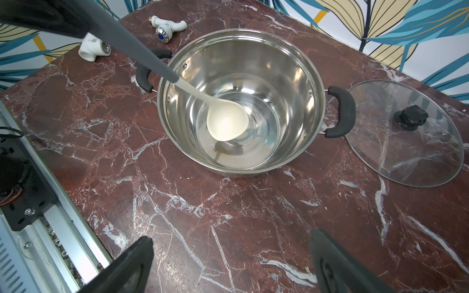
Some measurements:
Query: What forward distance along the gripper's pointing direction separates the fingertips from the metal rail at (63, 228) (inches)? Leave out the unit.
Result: 5.3
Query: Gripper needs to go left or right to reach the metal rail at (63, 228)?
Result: left
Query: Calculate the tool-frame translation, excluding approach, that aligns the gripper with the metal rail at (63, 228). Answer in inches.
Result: 11.7 to the left, 6.6 down
